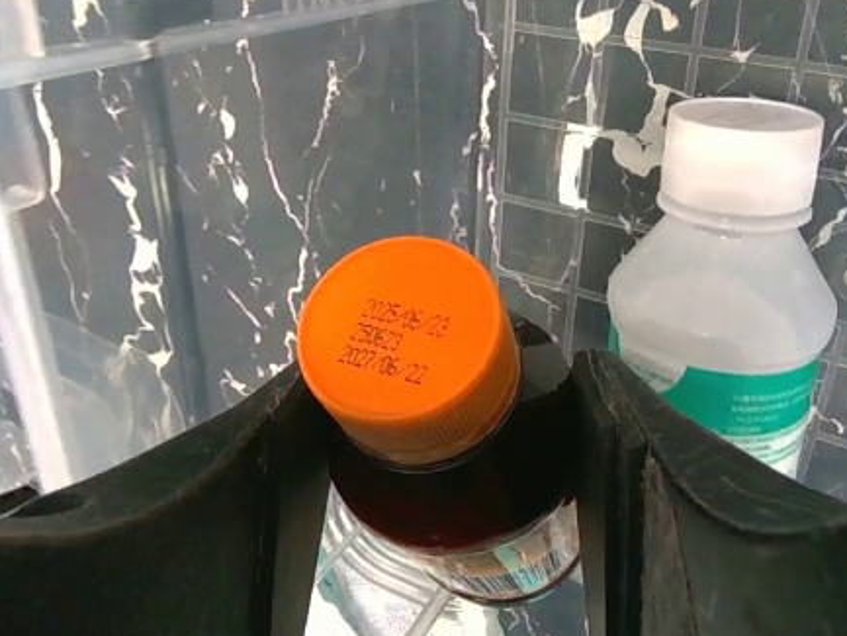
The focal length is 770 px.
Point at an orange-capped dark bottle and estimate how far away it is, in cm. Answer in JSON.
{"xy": [445, 388], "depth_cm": 9.9}
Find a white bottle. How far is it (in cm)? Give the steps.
Position in the image: (722, 308)
Opposite edges: (634, 249), (834, 301)
Apparent size = √((834 − 634)² + (301 − 249)²) = 207 px
True size ≈ 4.0 cm
Depth = focal length × true size / apparent size = 770 × 4.0 / 207 = 14.9 cm
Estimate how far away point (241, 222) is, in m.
0.253
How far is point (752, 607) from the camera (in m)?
0.056
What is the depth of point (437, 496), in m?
0.118
